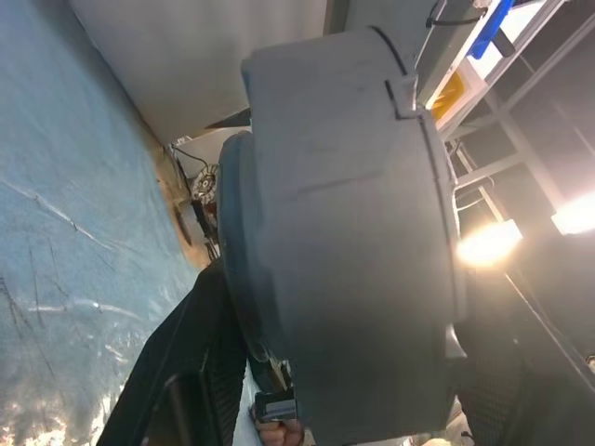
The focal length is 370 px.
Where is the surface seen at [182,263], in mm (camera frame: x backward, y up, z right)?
(-576, -62, -181)

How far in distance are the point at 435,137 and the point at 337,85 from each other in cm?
2.2

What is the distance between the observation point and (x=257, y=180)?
0.068 metres

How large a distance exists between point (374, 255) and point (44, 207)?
8.94 inches

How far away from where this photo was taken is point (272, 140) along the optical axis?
0.228 feet

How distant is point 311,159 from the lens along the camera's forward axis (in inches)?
2.65

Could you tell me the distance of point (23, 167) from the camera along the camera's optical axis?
0.214 m

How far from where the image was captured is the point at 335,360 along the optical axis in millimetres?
67

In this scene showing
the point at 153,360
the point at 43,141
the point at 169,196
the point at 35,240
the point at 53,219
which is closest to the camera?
the point at 153,360

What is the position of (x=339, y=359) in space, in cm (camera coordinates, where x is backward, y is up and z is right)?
(-6.7, -2.5, 0.8)

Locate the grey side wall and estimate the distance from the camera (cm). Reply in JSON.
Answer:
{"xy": [344, 214], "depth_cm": 6.4}

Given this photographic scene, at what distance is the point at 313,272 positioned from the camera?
6.4 cm

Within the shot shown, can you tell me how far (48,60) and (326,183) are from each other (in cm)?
39.9

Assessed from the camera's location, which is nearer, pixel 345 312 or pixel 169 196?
pixel 345 312

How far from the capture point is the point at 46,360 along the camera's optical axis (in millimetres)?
163

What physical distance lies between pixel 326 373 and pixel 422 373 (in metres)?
0.019

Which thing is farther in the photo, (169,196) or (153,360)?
(169,196)

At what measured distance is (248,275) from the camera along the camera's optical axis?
0.223 ft
